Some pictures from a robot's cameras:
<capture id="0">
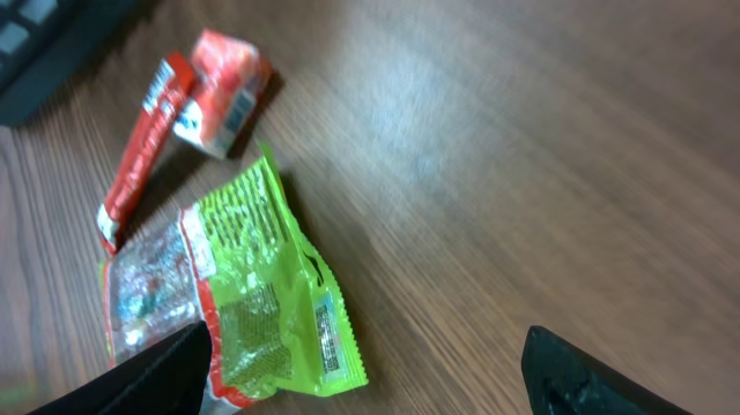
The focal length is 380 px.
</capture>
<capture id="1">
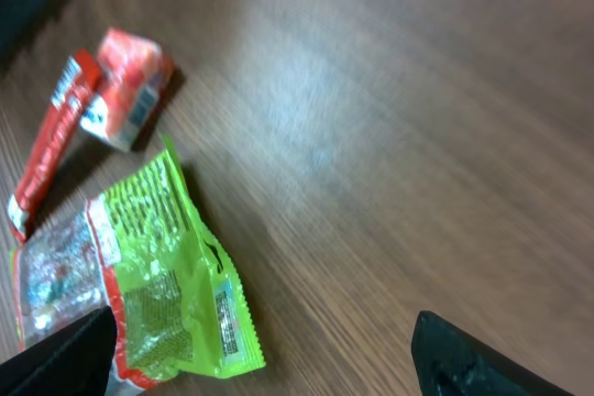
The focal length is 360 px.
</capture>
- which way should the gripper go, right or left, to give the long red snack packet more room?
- right
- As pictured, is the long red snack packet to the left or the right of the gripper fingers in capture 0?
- left
